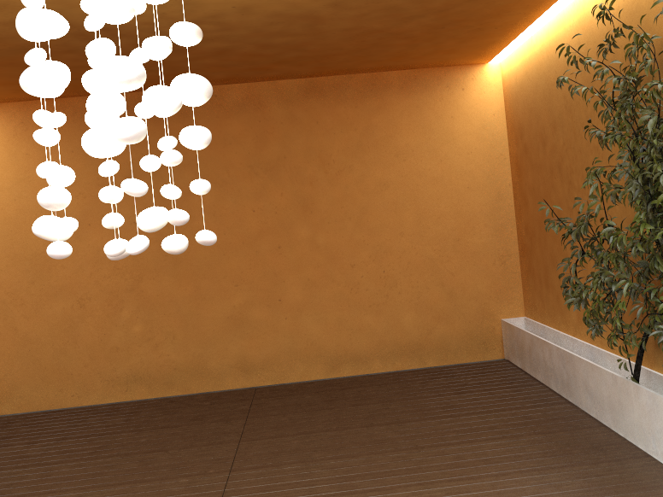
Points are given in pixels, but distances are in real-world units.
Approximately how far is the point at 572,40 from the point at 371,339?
3511 millimetres

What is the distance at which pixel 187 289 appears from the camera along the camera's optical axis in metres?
7.53

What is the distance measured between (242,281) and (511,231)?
2751 millimetres

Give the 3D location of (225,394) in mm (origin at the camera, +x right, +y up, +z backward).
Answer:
(-1010, -1384, -7329)

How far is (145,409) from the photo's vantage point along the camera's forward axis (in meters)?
7.04

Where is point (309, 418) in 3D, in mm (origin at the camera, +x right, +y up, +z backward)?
(-170, -1345, -6061)

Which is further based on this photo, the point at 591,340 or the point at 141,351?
the point at 141,351

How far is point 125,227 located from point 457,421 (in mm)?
3823

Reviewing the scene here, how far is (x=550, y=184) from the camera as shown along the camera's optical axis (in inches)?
252

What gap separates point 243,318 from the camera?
7.56 meters

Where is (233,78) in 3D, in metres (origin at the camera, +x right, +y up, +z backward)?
(-0.94, 1.62, -7.24)

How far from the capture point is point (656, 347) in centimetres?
471

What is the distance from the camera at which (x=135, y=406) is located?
7228mm

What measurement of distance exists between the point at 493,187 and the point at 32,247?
15.0 feet

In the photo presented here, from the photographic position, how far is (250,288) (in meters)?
7.56

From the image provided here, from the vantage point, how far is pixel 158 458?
5.42 metres

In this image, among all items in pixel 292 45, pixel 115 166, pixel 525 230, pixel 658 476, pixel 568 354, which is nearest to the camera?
pixel 115 166

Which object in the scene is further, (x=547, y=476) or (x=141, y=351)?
(x=141, y=351)

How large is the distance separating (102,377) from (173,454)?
2341 mm

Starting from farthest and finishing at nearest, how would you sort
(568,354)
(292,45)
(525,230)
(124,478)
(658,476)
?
(525,230) > (292,45) > (568,354) > (124,478) > (658,476)

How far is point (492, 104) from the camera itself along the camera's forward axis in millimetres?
7576

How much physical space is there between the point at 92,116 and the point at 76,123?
4.99m
